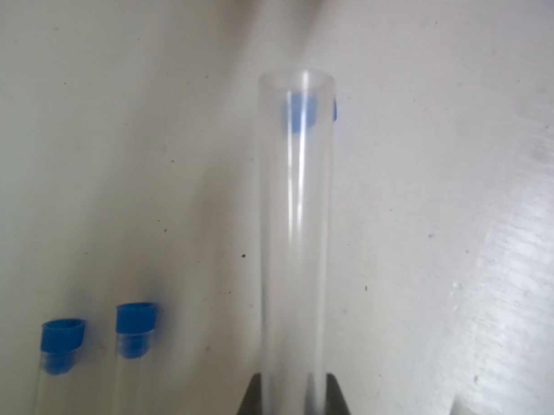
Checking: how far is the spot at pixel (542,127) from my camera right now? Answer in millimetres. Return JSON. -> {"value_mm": 113}
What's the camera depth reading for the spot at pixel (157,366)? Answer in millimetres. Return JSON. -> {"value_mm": 138}
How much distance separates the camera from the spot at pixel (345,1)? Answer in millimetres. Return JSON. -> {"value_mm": 138}
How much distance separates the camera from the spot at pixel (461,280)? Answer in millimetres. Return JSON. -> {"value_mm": 113}
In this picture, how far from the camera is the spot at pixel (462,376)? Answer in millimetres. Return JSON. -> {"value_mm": 109}
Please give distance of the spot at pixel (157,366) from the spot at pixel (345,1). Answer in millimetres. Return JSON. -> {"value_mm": 176}
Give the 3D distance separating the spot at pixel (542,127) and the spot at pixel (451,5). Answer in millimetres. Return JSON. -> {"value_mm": 61}
